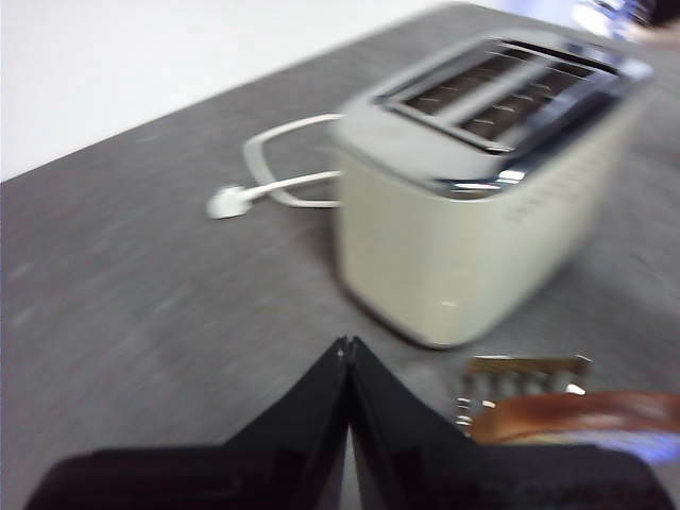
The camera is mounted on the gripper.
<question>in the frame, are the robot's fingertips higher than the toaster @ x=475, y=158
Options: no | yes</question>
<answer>no</answer>
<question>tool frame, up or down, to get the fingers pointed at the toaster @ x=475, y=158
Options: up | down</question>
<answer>up</answer>
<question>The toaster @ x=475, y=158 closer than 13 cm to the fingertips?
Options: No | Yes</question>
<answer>No</answer>
